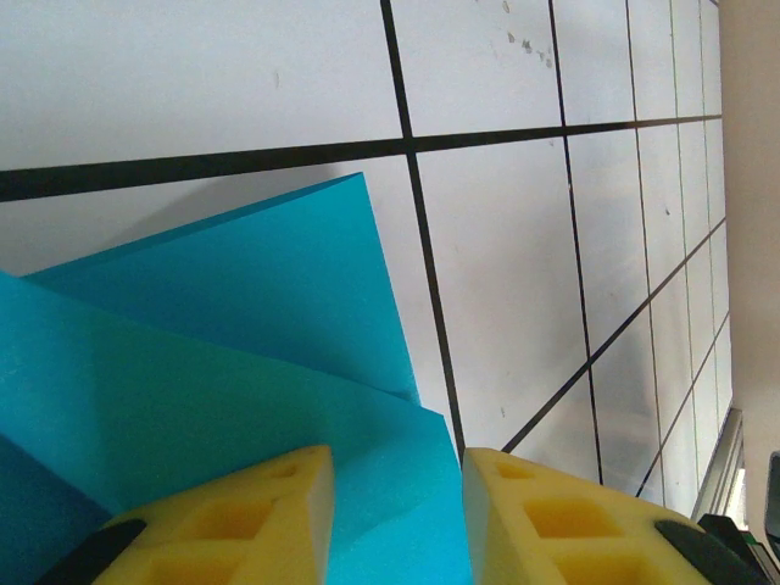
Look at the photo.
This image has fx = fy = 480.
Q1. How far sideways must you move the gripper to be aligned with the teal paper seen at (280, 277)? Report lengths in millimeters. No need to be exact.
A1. left: 20 millimetres

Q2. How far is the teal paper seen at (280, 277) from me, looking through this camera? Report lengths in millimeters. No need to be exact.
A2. about 84 millimetres

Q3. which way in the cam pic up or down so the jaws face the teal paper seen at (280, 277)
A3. up

